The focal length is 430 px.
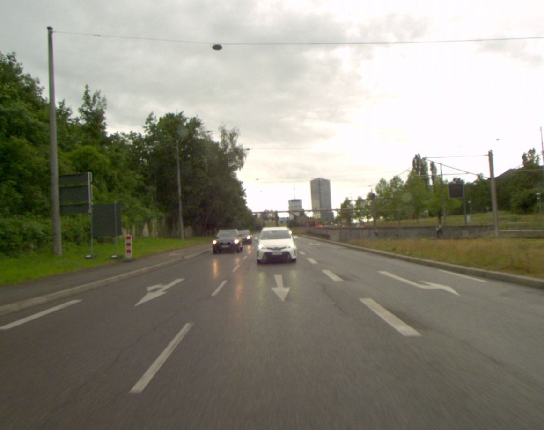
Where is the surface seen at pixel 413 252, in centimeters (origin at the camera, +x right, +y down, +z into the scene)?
(681, 183, 2074)

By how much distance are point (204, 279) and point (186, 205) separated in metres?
35.2

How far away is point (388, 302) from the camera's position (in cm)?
931

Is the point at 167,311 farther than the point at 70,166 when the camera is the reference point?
No

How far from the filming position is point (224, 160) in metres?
67.1

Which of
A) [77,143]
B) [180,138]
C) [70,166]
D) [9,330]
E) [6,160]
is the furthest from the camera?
[180,138]

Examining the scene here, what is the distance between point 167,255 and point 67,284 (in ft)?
41.6

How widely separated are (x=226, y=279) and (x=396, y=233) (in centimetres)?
6275

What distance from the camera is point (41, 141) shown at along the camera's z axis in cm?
3106

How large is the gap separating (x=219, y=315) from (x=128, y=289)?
18.4 feet

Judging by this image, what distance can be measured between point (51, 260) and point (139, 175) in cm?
3034

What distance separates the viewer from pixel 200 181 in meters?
50.1

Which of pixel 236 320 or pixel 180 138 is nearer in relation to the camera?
pixel 236 320

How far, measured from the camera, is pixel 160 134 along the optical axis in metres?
51.1

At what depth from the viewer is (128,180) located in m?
42.5

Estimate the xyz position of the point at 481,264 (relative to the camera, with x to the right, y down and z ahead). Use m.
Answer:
(6.66, 1.60, 13.67)

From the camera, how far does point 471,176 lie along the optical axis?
101 feet

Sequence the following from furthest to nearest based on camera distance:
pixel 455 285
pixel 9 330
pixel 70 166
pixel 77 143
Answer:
pixel 77 143 → pixel 70 166 → pixel 455 285 → pixel 9 330

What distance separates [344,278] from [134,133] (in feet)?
156

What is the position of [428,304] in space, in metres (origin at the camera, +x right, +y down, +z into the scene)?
(3.25, 1.88, 8.92)

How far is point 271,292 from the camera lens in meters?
10.7

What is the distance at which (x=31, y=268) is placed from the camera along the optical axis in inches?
630

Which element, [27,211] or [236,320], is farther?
[27,211]
